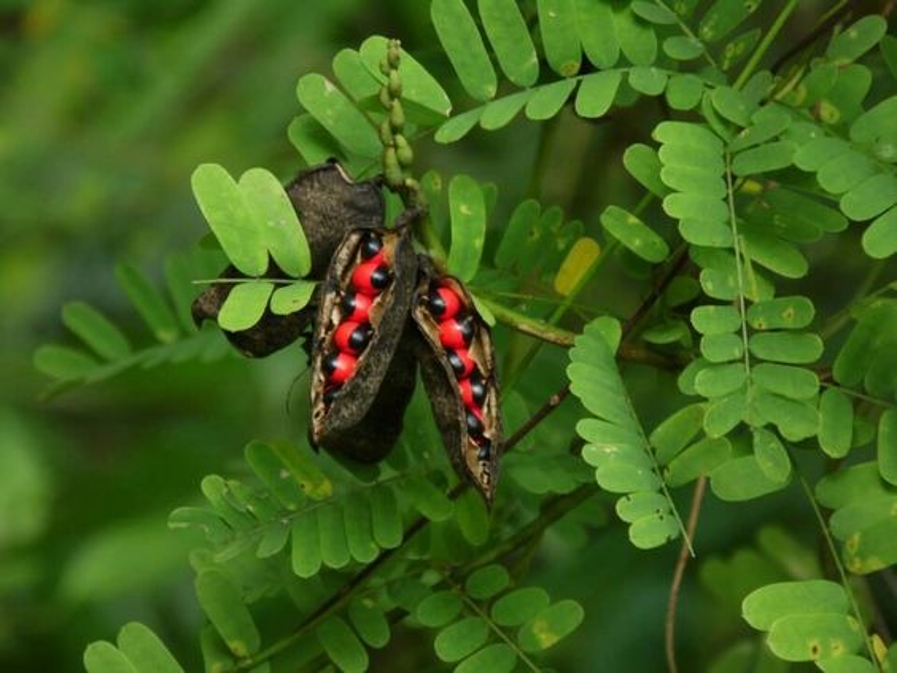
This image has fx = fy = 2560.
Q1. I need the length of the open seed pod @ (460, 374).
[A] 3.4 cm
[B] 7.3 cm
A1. A

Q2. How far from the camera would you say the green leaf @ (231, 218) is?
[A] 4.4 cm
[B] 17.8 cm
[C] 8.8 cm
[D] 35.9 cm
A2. D

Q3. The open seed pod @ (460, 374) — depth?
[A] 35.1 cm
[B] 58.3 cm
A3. A

